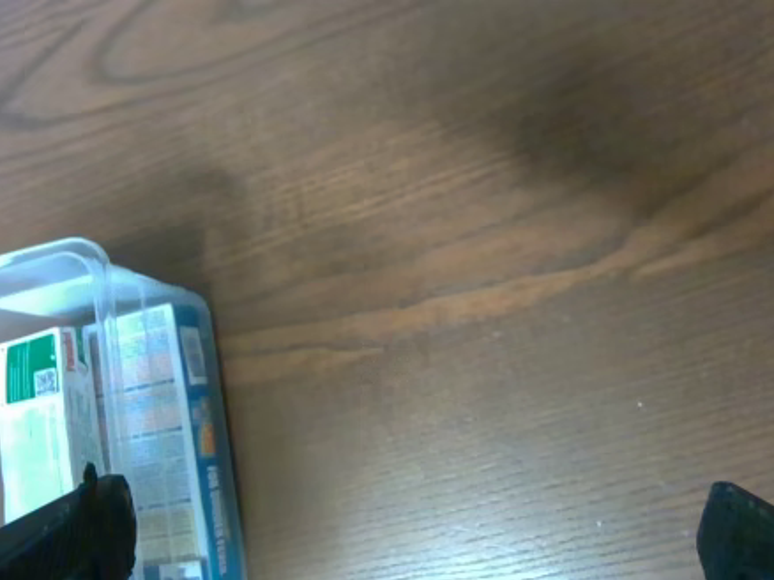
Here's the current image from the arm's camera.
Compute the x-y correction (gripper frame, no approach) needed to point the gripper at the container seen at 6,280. left by 206 millimeters / down by 31 millimeters
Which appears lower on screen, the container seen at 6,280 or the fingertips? the fingertips
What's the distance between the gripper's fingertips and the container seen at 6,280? 284 millimeters
